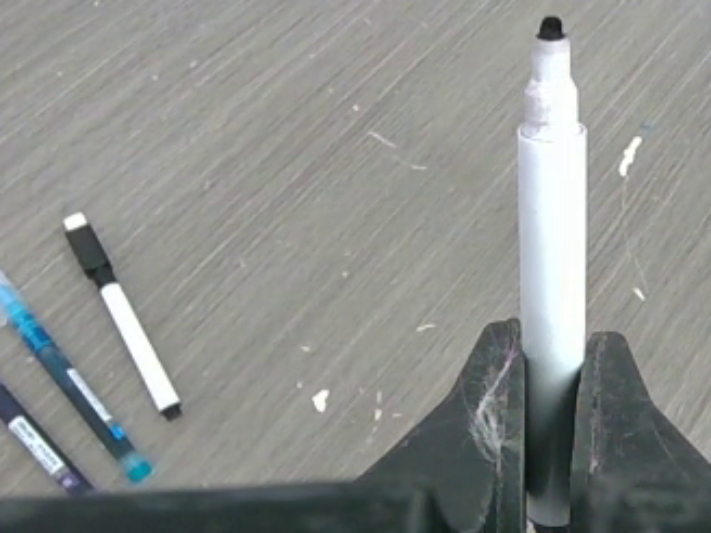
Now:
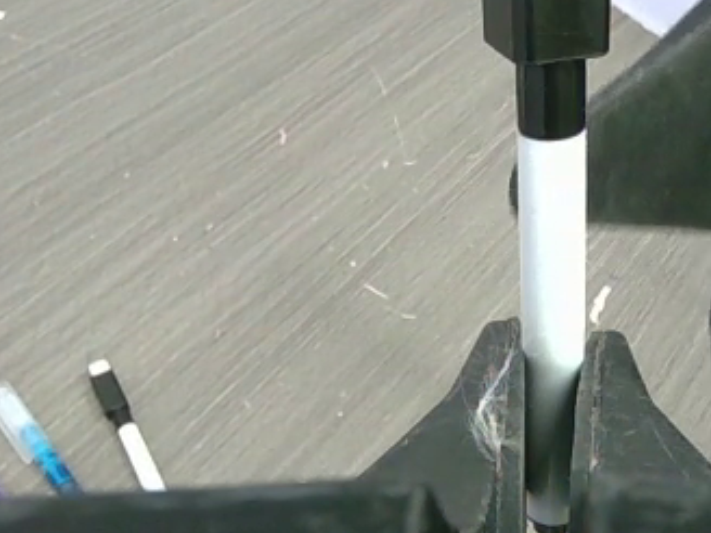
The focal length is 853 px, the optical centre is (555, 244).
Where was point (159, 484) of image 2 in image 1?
[148, 349]
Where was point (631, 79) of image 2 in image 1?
moved
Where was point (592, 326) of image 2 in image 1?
[621, 180]
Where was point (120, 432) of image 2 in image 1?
[102, 292]
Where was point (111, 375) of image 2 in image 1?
[89, 231]
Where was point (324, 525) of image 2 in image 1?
on the gripper
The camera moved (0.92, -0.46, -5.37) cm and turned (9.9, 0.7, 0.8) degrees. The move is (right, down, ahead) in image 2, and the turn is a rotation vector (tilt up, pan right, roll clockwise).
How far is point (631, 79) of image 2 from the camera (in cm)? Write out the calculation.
Match in image 1: it moved, so can't triangulate
Depth by eye ≈ 16.6 cm
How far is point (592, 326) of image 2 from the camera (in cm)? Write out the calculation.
Match in image 1: (621, 180)
Lens distortion: small
With the camera's turn undone = (621, 180) rotated by (-9.9, -0.7, -0.8) degrees = (611, 327)
Disparity in x = 611 - 592 = 19 px
Pixels from centre = 611 - 555 = 56 px
Depth = (focal length · move right - pixels from centre · move ahead) / disparity = (853 · 0.92 - 56 · (-5.37)) / 19 = (784.76 - (-300.72)) / 19 = 1085.48 / 19 = 57.1 cm
